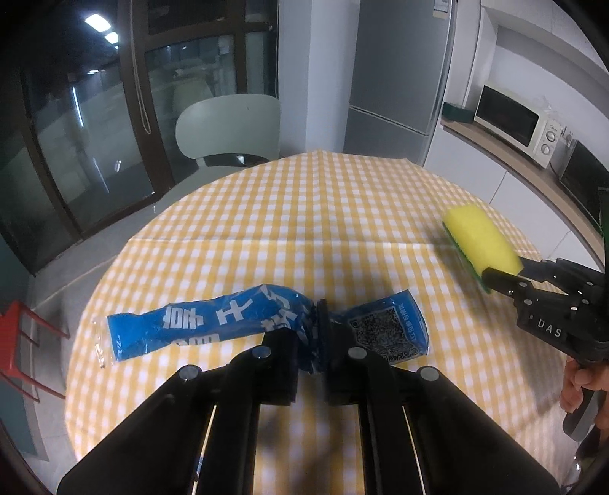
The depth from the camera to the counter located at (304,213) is 30 centimeters.
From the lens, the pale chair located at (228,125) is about 78 centimeters away.
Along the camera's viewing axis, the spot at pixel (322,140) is 125 centimeters out.
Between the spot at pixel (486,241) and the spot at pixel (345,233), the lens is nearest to the spot at pixel (486,241).
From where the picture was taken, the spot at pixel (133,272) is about 23 centimeters away.
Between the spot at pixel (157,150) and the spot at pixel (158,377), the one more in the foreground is the spot at pixel (158,377).
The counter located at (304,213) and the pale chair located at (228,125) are 72 centimeters apart.
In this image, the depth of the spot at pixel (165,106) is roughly 108 centimeters.
